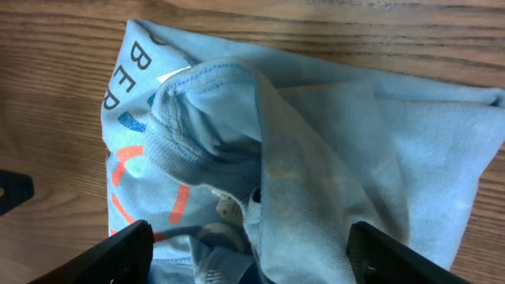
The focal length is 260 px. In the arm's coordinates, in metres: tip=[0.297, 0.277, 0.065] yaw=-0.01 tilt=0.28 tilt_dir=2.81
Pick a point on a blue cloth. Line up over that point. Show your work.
Blue cloth: at (282, 145)
Going straight down, the gripper lands at: (281, 159)
Gap right in the image ≈ 0.009 m
Gap up in the image ≈ 0.032 m
Image right, in the arm's axes = (cos(yaw), sin(yaw)) = (cos(-0.01), sin(-0.01)) = (1.000, -0.010)
Image up, in the arm's axes = (-sin(yaw), cos(yaw)) = (0.010, 1.000)
Move = gap right · image right + gap up · image up = 0.009 · (1.000, -0.010) + 0.032 · (0.010, 1.000) = (0.009, 0.032) m
New position = tip + move = (0.297, 0.277) + (0.009, 0.032) = (0.306, 0.309) m
Length of the move = √(0.009² + 0.032²) = 0.033 m
Lined up before the move (within 0.02 m)? 0.033 ≥ 0.02, so no
